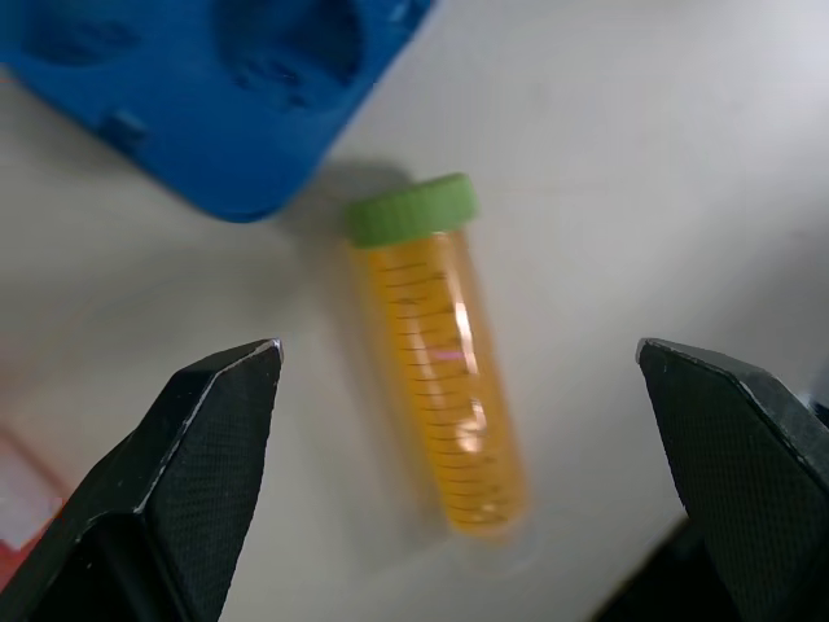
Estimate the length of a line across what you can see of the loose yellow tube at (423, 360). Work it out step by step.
Real size ≈ 3.3 cm
Endpoints: (384, 367), (491, 349)
Size in the image = sqrt((491 - 384)^2 + (367 - 349)^2) = 109 px
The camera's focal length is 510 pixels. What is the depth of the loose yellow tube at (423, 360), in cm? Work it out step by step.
Depth = focal length * real size / size in the image = 510 * 3.3 / 109 = 15.4 cm
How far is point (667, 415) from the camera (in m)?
0.091
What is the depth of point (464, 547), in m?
0.176
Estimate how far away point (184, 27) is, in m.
0.099
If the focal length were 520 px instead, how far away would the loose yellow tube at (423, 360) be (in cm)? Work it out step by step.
Depth = focal length * real size / size in the image = 520 * 3.3 / 109 = 15.7 cm
